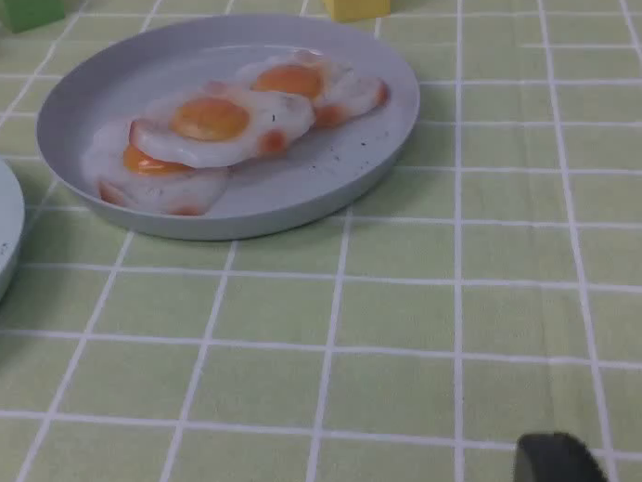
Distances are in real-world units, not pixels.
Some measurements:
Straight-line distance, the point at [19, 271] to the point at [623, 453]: 24.8 cm.
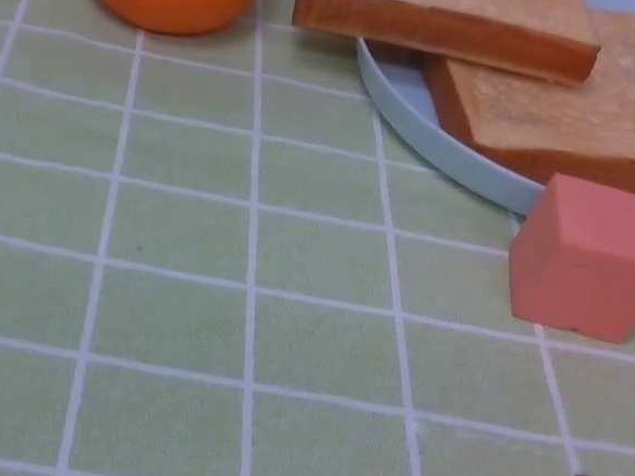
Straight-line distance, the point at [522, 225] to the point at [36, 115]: 17.1 cm.
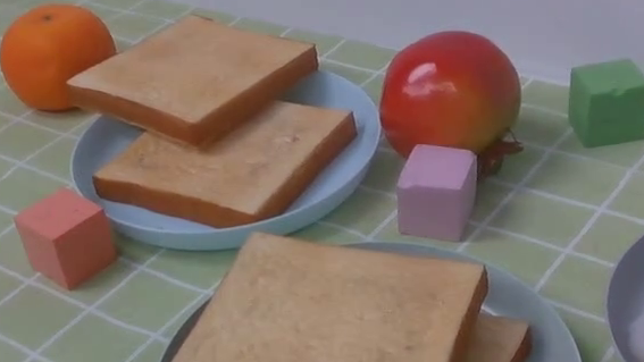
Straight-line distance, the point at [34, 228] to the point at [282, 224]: 13.0 cm.
